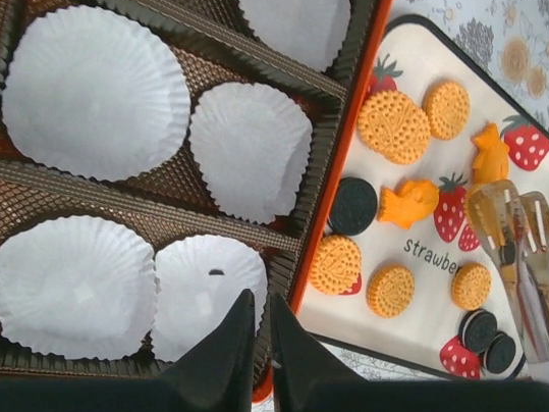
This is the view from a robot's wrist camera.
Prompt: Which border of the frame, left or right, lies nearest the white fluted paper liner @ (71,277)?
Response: left

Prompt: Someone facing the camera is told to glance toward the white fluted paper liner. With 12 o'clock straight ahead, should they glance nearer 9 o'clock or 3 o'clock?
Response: 3 o'clock

